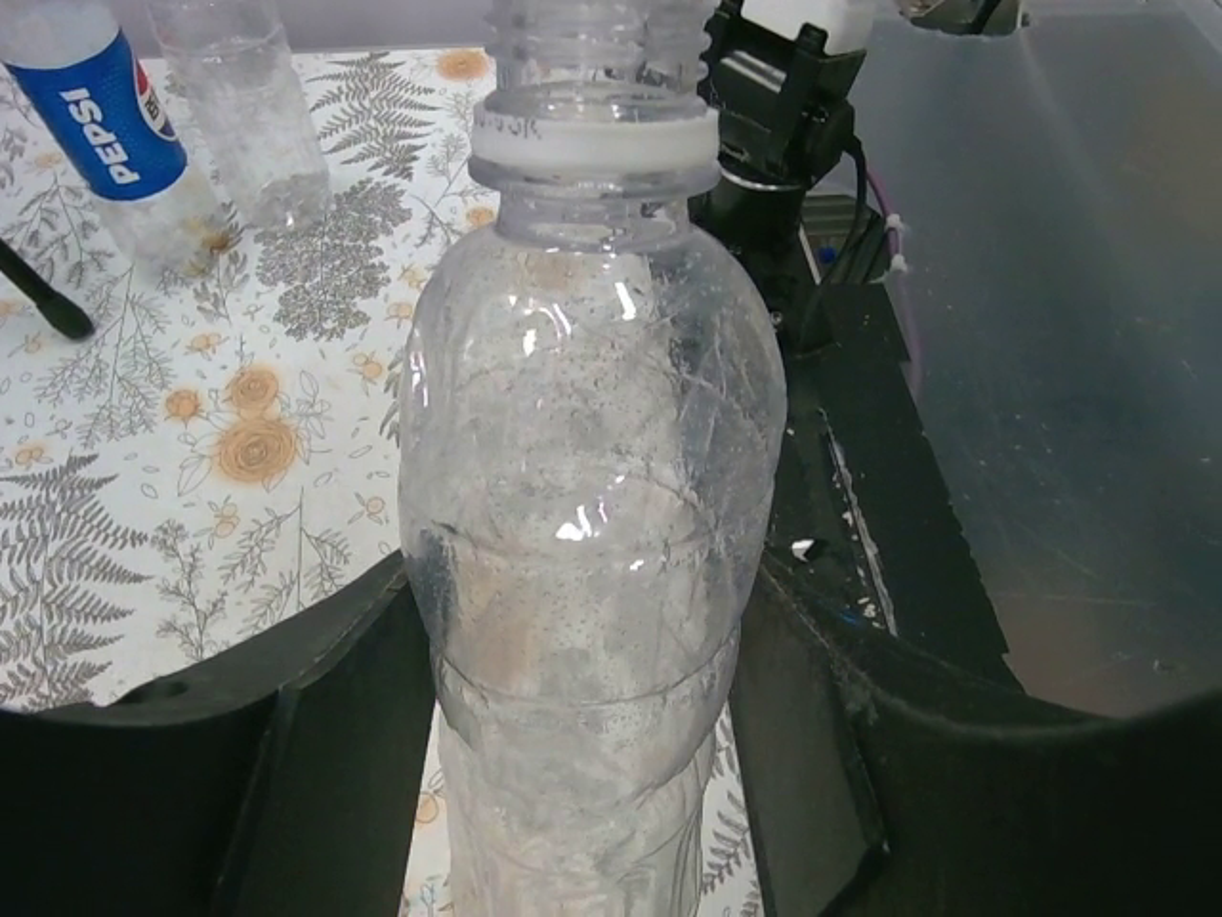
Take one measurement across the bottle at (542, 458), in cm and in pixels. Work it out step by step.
Real size ≈ 5.4 cm
Endpoints: (401, 458), (776, 458)
Size in the image = 776 - 401 = 375 px
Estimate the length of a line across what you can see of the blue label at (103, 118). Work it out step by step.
Real size ≈ 5.1 cm
Endpoints: (61, 142), (151, 91)
Size in the image = √((151 - 61)² + (142 - 91)²) = 103 px
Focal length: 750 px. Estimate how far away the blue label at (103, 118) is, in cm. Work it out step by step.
Depth = focal length × real size / size in the image = 750 × 5.1 / 103 = 37.1 cm
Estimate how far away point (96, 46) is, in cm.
35.3
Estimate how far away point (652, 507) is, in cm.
9.5
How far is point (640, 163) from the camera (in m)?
0.09
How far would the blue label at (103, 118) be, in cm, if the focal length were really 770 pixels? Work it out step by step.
Depth = focal length × real size / size in the image = 770 × 5.1 / 103 = 38.1 cm
